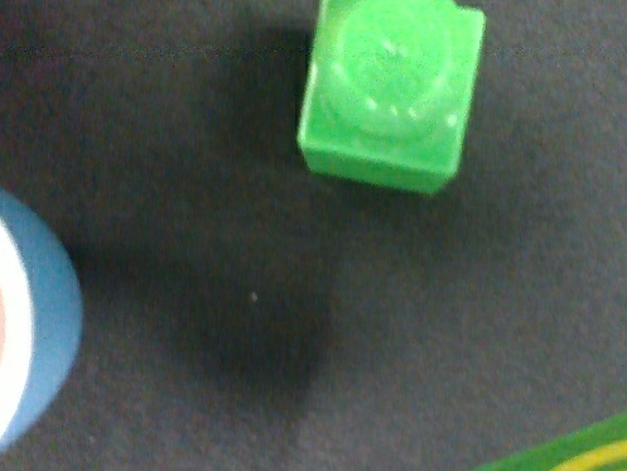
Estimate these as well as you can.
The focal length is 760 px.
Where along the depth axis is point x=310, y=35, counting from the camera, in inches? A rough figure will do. 7 in.
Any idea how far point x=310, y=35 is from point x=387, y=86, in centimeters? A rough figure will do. 6 cm.
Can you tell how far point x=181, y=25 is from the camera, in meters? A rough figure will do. 0.19 m.
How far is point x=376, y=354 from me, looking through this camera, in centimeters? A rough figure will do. 18 cm.
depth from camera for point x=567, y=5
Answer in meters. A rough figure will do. 0.18 m.
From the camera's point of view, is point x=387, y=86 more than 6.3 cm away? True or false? True.
